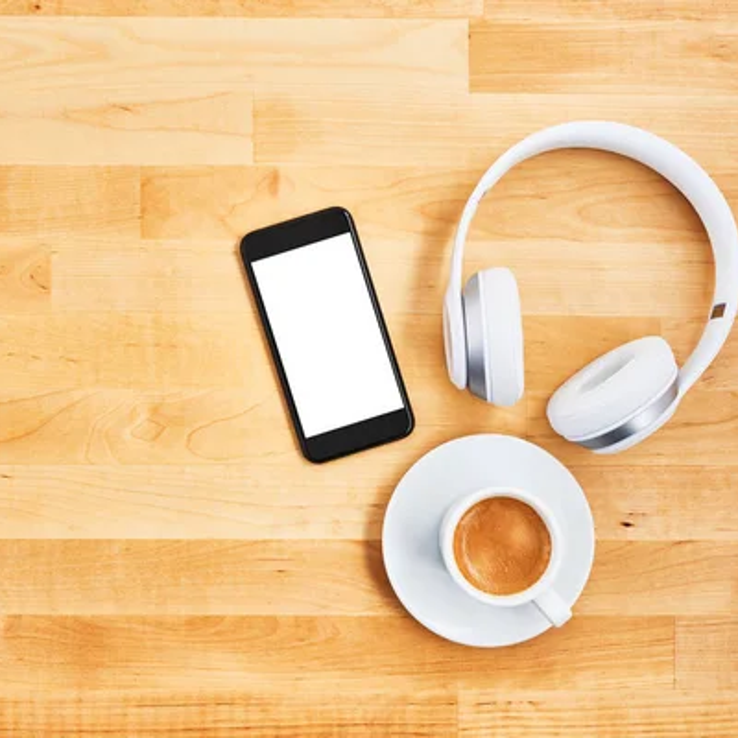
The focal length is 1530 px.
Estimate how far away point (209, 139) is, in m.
0.90
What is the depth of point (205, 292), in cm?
89.5
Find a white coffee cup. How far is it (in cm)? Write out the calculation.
Position in the image: (539, 585)
Endpoints: (456, 500), (569, 618)
Apparent size = √((569 - 456)² + (618 - 500)²) = 163 px
Actual size ≈ 8.8 cm
Depth = focal length × actual size / apparent size = 1530 × 8.8 / 163 = 82.6 cm
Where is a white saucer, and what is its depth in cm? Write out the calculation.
Position in the image: (430, 510)
Endpoints: (421, 622), (537, 447)
Apparent size = √((537 - 421)² + (622 - 447)²) = 210 px
Actual size ≈ 12.0 cm
Depth = focal length × actual size / apparent size = 1530 × 12.0 / 210 = 87.4 cm
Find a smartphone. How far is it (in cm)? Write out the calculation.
Position in the image: (327, 334)
Endpoints: (290, 220), (362, 449)
Apparent size = √((362 - 290)² + (449 - 220)²) = 240 px
Actual size ≈ 13.9 cm
Depth = focal length × actual size / apparent size = 1530 × 13.9 / 240 = 88.6 cm
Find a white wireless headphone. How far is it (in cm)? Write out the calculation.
Position in the image: (630, 366)
Endpoints: (548, 421), (670, 144)
Apparent size = √((670 - 548)² + (421 - 144)²) = 303 px
Actual size ≈ 16.5 cm
Depth = focal length × actual size / apparent size = 1530 × 16.5 / 303 = 83.3 cm
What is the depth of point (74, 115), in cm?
89.7
